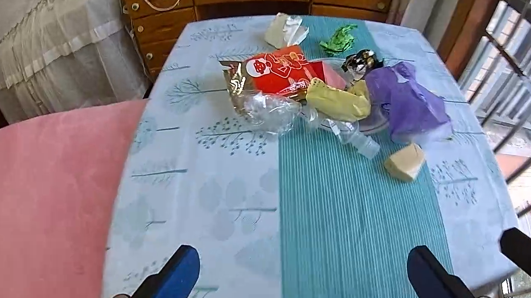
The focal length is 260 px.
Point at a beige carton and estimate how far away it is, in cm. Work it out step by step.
Location: (405, 162)
Edge pixels: (397, 150), (415, 179)
Size in the image = √((415 − 397)² + (179 − 150)²) = 34 px
Actual size ≈ 4.8 cm
Distance = focal length × actual size / size in the image = 260 × 4.8 / 34 = 36.7 cm
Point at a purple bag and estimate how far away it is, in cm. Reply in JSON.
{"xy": [409, 100], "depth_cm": 33.4}
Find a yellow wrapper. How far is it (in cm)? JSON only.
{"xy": [337, 100], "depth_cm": 36.1}
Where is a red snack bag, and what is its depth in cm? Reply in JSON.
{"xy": [279, 69], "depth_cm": 38.6}
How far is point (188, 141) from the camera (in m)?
0.36
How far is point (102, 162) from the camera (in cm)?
46.9
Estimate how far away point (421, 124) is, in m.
0.34
